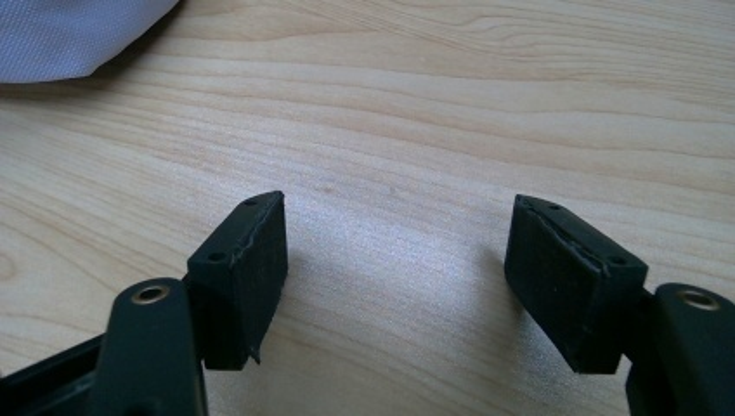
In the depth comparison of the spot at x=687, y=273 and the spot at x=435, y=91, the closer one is the spot at x=687, y=273.
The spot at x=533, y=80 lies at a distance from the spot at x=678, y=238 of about 0.072 meters.
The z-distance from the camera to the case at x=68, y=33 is 0.115 meters.
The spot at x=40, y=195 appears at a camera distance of 0.116 meters.
